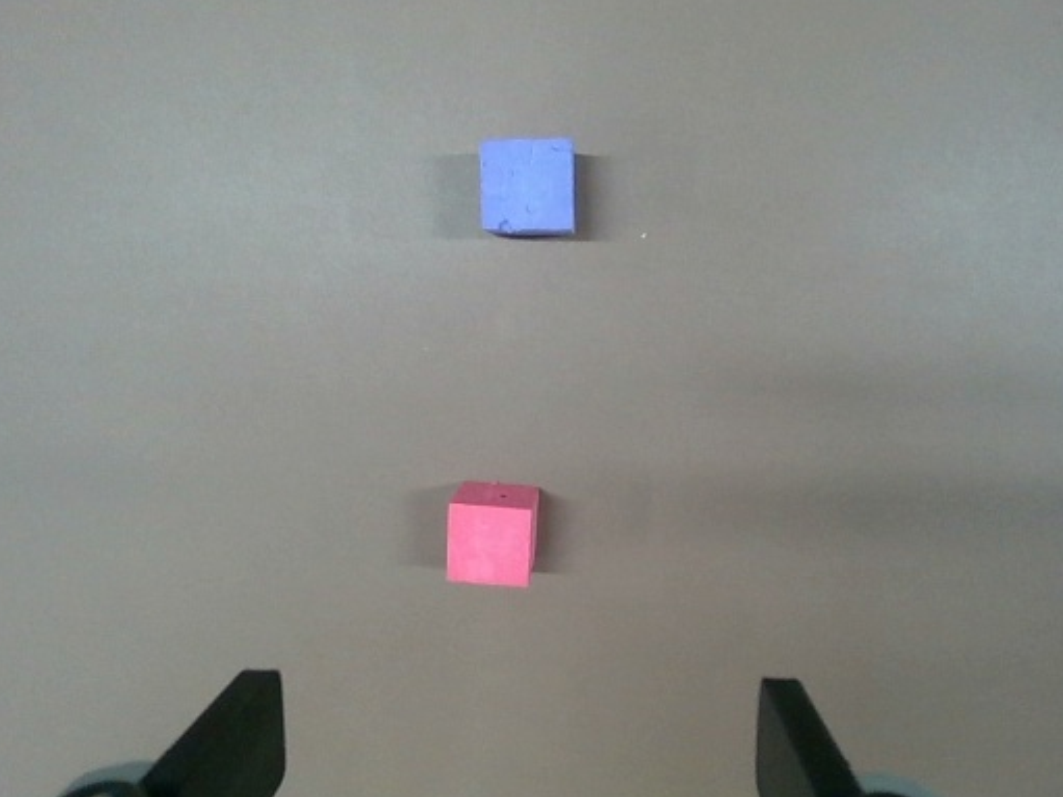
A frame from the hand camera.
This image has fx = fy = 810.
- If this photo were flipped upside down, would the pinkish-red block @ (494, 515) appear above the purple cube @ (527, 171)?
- Yes
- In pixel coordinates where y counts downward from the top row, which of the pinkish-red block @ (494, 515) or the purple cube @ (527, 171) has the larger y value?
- The pinkish-red block
